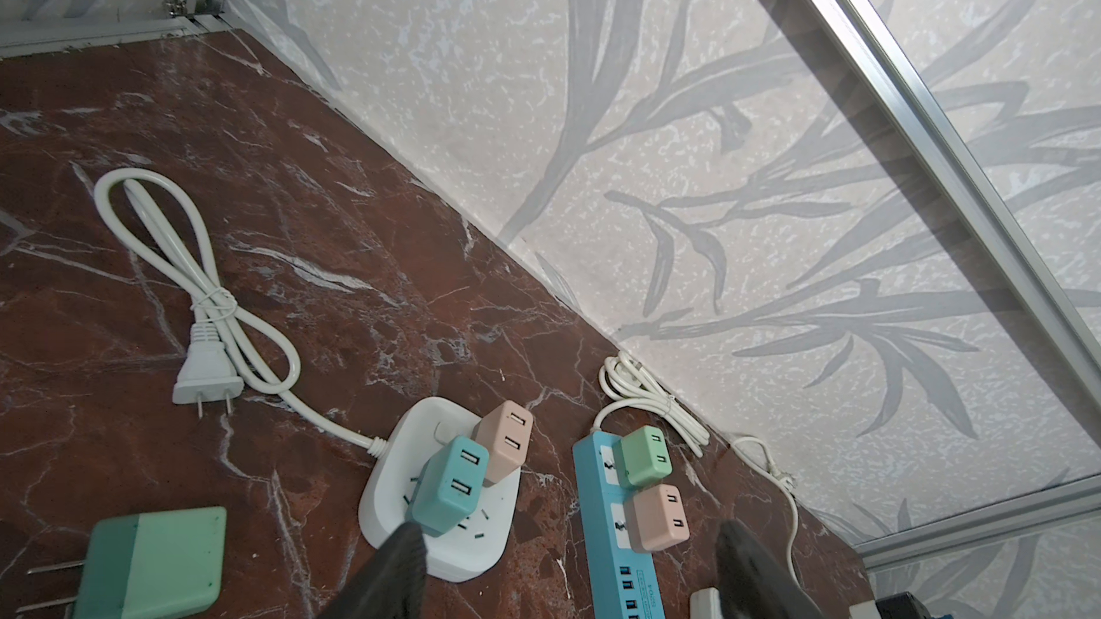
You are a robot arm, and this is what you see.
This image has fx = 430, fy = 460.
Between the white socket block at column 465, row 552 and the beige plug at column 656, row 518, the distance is 16.1 cm.
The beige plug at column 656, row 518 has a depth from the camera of 35.5 cm.
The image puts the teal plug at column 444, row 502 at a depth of 23.7 cm.
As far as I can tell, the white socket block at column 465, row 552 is 27.4 cm from the camera.
